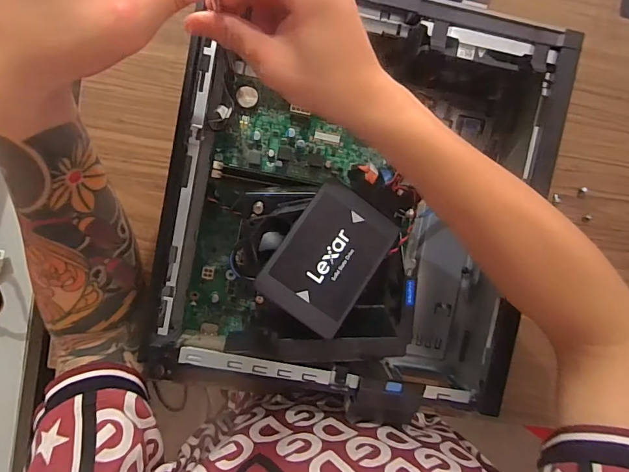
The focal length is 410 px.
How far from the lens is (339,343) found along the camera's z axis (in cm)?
33.0

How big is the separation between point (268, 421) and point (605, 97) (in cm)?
46.0

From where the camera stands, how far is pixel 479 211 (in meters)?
0.269

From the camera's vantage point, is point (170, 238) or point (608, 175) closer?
point (170, 238)

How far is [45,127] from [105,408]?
0.192 metres

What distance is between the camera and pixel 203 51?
0.307m

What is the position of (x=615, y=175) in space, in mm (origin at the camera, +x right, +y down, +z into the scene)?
(312, -62, 430)

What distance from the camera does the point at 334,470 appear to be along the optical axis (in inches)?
11.36

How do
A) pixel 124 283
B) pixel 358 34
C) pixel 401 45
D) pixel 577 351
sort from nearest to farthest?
pixel 358 34, pixel 577 351, pixel 124 283, pixel 401 45

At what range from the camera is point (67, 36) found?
6.97 inches

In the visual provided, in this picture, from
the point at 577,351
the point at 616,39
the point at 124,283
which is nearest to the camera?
the point at 577,351

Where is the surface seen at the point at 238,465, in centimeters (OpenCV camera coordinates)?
(-5.6, 16.7, 30.2)

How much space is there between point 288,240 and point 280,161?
0.119m

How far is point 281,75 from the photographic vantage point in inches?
9.69

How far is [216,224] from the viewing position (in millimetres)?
393

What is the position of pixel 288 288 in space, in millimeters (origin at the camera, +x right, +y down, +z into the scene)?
(-19, 37, 292)

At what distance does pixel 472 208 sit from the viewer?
27.1 centimetres

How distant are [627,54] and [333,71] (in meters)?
0.370

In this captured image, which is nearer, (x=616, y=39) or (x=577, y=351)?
(x=577, y=351)

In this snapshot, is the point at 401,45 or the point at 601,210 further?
the point at 601,210

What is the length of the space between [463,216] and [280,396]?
10.06 inches

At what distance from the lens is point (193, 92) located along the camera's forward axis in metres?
0.306

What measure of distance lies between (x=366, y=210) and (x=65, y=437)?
257 mm
